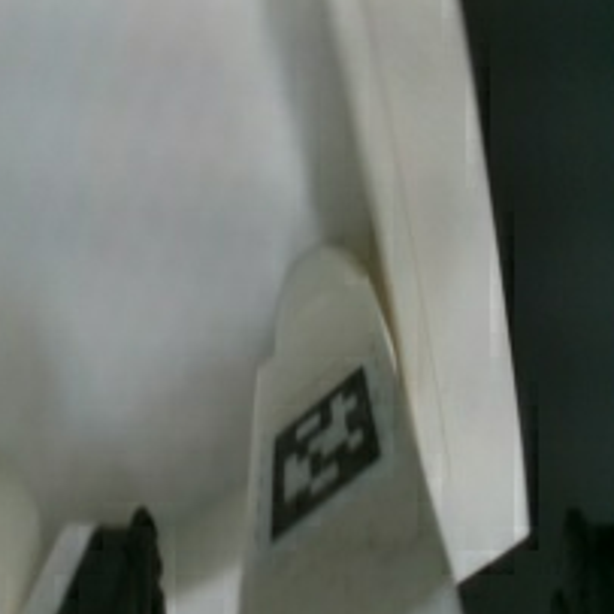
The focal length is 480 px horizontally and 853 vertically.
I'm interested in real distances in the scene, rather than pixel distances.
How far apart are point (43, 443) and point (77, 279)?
33mm

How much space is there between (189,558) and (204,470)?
16mm

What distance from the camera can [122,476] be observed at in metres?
0.155

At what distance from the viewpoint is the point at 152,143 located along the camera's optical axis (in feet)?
0.451

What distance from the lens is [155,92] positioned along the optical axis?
0.443ft

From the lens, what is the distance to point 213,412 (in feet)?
0.501

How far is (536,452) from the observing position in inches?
6.52

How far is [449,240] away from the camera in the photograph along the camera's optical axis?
12.0cm

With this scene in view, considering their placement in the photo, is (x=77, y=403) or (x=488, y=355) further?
(x=77, y=403)

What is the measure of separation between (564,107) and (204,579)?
0.134 m

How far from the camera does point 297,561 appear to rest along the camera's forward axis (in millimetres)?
73

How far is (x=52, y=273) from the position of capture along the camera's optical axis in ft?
0.468

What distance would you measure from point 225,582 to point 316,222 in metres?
0.064

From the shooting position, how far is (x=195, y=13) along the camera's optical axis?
0.432ft

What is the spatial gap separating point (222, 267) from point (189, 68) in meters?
0.033

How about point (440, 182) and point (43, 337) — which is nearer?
point (440, 182)

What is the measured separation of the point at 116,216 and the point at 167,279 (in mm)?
17

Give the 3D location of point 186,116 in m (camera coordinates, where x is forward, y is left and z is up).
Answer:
(0.136, 0.034, 0.030)

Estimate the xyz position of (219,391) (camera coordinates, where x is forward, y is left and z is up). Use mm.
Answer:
(152, 28, -15)

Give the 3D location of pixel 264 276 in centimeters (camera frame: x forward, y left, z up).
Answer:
(14.6, 1.3, 0.5)
